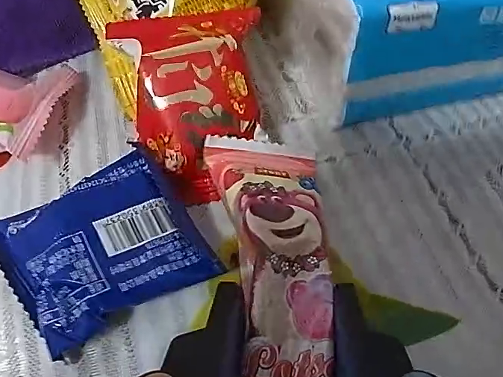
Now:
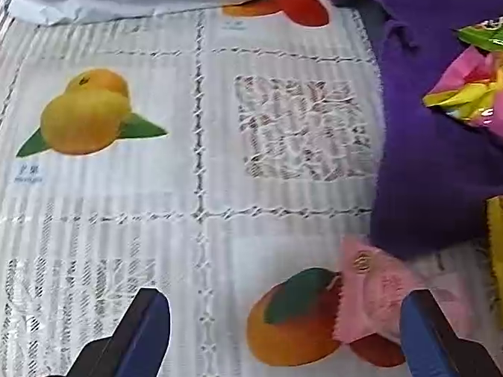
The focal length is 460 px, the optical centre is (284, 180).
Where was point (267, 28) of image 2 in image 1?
out of view
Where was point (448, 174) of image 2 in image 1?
out of view
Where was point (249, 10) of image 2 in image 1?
out of view
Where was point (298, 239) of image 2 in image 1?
out of view
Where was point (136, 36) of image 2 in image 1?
out of view
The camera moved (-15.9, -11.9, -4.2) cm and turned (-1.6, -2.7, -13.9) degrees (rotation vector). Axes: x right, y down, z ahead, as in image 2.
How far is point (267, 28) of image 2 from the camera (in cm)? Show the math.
Match in image 1: out of view, so can't triangulate
Depth ≈ 31.3 cm
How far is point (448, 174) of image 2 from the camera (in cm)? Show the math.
Match in image 1: out of view, so can't triangulate
Depth ≈ 21.6 cm
